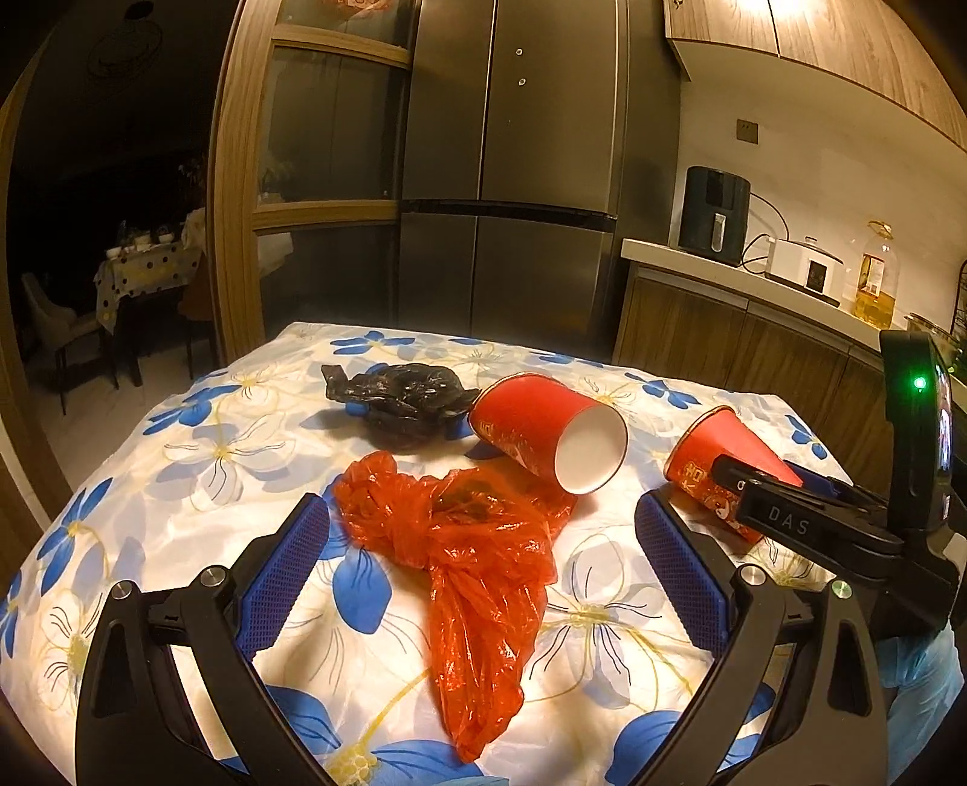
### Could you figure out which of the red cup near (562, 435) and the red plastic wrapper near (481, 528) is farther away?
the red cup

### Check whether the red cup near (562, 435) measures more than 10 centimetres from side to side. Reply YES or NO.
NO

